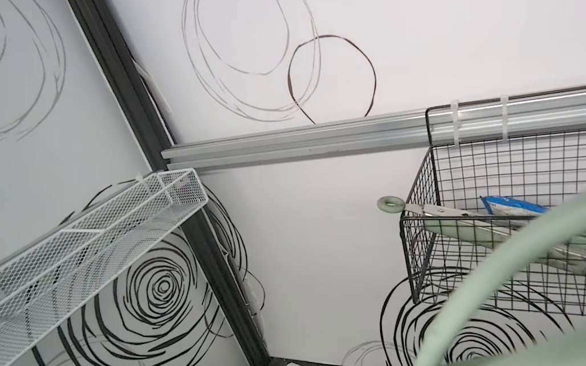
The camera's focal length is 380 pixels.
* **the surface at (227, 13) distance from lens:** 20.3 inches
* **measured depth of the surface at (427, 140):** 16.3 inches
* **depth reading for the surface at (425, 70):** 16.5 inches
* **point-to-point distance the surface at (227, 13)–the surface at (327, 253):** 14.0 inches
